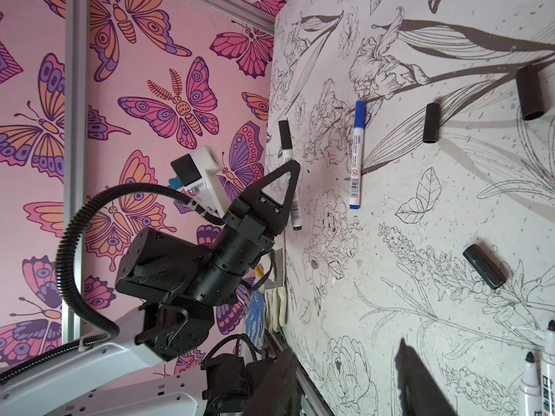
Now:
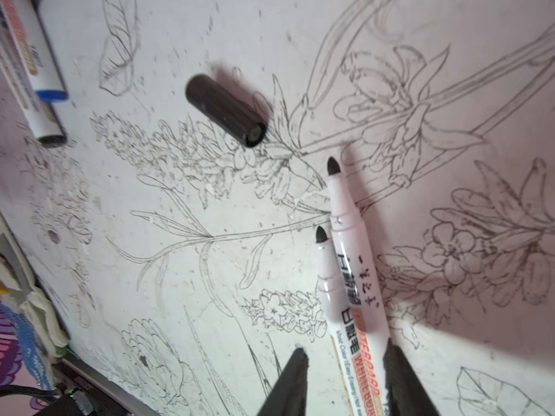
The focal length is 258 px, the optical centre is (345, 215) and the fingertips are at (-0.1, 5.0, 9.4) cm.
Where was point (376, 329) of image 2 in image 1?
out of view
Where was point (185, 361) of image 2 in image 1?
[374, 382]
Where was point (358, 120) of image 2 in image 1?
out of view
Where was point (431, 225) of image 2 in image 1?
out of view
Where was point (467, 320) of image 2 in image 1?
out of view
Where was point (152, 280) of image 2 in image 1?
[375, 320]
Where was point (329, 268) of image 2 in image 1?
[533, 380]
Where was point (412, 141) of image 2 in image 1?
out of view
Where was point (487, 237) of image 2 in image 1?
out of view
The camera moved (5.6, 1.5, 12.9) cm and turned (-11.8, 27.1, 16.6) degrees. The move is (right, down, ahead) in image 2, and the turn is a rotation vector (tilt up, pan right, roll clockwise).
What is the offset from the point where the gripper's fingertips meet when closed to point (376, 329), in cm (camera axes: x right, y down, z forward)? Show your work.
Same point in image 1: out of view, so can't triangulate
Estimated depth: about 10.5 cm
Right of the camera: about 1.3 cm
Down from the camera: about 4.3 cm
From the fingertips = (right, down, depth) - fingertips = (1.3, 4.3, 10.5) - (-0.1, 5.0, 9.4) = (1.4, -0.7, 1.1) cm
Between the fingers? maybe
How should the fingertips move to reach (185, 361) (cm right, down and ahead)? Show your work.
Same point in image 1: (374, 382)
Lens distortion: small
With the camera's turn undone = (374, 382) rotated by (11.8, -27.1, -16.6) degrees = (290, 320)
Parallax in x = 290 - 185 = 105 px
Pixels from centre = 290 - 345 = -55 px
Depth = (focal length * move right - pixels from centre * move ahead) / parallax = (258 * 5.6 - (-55) * 12.9) / 105 = (1444.8 - (-709.5)) / 105 = 2154.3 / 105 = 20.5 cm
Right of the camera: about -12.7 cm
Down from the camera: about 10.9 cm
From the fingertips = (right, down, depth) - fingertips = (-12.7, 10.9, 20.5) - (-0.1, 5.0, 9.4) = (-12.6, 5.9, 11.1) cm
Between the fingers? no
